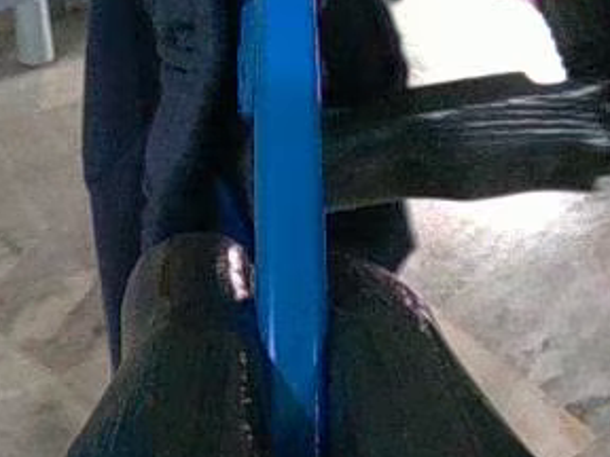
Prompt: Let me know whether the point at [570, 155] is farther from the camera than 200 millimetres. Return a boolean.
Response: False

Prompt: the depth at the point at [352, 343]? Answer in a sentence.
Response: The point at [352, 343] sits 73 millimetres from the camera.

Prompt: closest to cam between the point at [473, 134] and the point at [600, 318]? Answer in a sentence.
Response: Between the point at [473, 134] and the point at [600, 318], the one more in the foreground is the point at [473, 134].

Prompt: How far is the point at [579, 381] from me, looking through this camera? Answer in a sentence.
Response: From the viewpoint of this photo, the point at [579, 381] is 1261 millimetres away.

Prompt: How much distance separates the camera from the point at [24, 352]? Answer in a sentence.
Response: The point at [24, 352] lies at roughly 1142 millimetres from the camera.

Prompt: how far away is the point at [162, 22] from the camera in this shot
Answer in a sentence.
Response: Seen from the camera, the point at [162, 22] lies at a depth of 129 millimetres.

